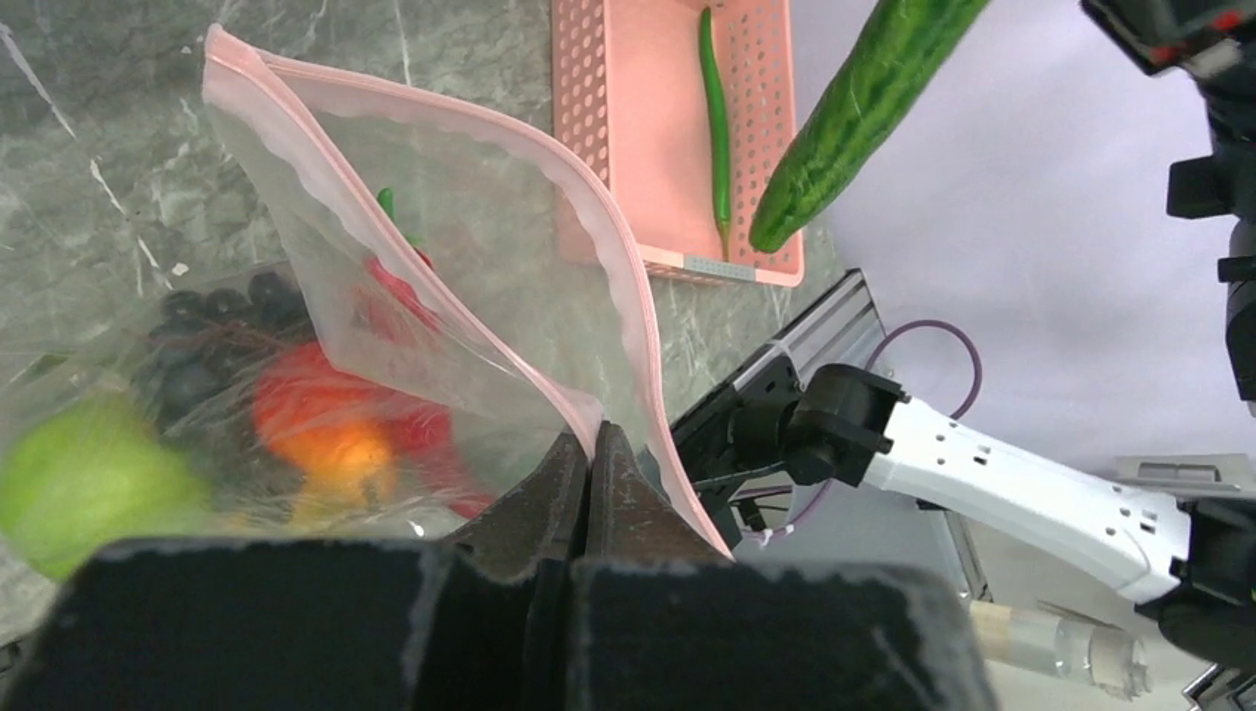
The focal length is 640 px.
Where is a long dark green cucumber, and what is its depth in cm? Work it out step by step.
Location: (870, 102)
Endpoints: (825, 90), (888, 137)
Size in the image = √((888 − 825)² + (137 − 90)²) = 79 px
Physical size ≈ 3.0 cm
Distance from the camera = focal length × physical size ÷ size in the image = 640 × 3.0 ÷ 79 = 24.3 cm
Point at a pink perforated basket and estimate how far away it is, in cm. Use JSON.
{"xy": [630, 97], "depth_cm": 54.7}
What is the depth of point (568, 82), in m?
0.481
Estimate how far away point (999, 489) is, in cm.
42.4
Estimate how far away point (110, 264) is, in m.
0.318
